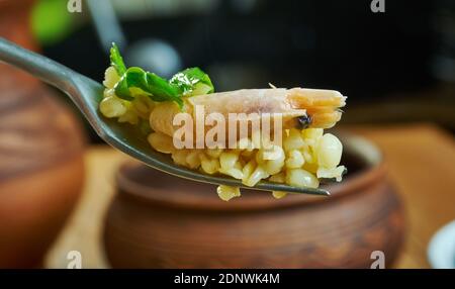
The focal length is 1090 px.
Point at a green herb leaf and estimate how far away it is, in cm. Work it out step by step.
Pixel: (158, 83)
Opposite edges: (110, 64), (213, 90)
Size in the image = √((213 − 110)² + (90 − 64)²) = 106 px
Real size ≈ 2.7 cm
Depth = focal length × real size / size in the image = 1090 × 2.7 / 106 = 27.8 cm
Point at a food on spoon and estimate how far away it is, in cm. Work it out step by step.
Pixel: (259, 103)
Opposite edges: (105, 93), (340, 154)
Size in the image = √((340 − 105)² + (154 − 93)²) = 243 px
Real size ≈ 6.2 cm
Depth = focal length × real size / size in the image = 1090 × 6.2 / 243 = 27.8 cm
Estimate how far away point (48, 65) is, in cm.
29.1
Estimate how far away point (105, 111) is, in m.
0.29
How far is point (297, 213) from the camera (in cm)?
33.5
